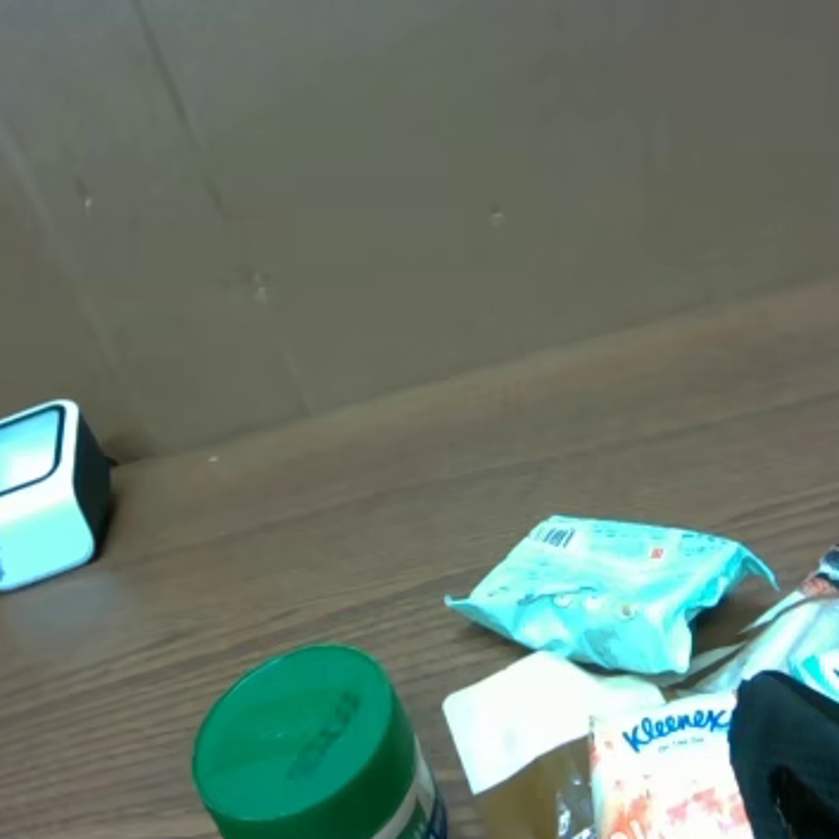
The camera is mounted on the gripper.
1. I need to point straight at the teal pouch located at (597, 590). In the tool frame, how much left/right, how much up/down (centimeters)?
right 9.4 centimeters, down 12.3 centimeters
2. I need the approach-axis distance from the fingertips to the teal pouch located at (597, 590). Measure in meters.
roughly 0.189 meters
